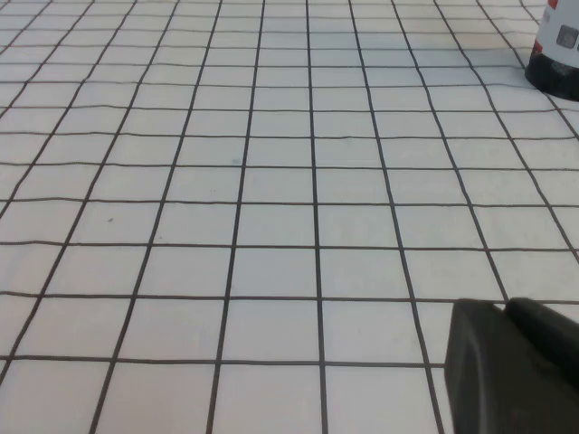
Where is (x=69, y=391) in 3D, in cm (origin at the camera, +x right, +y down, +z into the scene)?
(-9.8, 7.6, 25.2)

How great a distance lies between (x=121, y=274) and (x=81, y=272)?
0.074 feet

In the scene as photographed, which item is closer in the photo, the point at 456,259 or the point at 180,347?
the point at 180,347

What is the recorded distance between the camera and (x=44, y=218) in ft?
1.128

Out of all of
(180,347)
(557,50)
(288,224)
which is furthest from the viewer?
(557,50)

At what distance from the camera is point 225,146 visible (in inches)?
15.89

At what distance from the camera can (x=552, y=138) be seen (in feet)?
1.325

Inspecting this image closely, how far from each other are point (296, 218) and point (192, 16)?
0.356m

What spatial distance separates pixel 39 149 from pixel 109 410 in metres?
0.234

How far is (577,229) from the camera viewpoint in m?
0.329

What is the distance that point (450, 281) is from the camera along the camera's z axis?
298mm

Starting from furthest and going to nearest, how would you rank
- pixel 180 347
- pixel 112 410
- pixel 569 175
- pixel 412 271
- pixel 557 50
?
1. pixel 557 50
2. pixel 569 175
3. pixel 412 271
4. pixel 180 347
5. pixel 112 410

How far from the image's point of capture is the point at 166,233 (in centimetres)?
33.2

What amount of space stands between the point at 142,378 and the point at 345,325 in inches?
3.97

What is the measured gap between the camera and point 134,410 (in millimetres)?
243

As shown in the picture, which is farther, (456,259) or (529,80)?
(529,80)

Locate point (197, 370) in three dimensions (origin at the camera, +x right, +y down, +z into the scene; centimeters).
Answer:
(-4.1, 6.9, 25.8)

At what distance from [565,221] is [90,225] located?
0.289m

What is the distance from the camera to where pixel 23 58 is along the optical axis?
522mm

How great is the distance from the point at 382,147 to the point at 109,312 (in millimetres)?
222

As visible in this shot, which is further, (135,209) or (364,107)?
(364,107)

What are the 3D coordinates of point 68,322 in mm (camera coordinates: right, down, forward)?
(-110, 50, 281)

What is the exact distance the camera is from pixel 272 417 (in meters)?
0.240
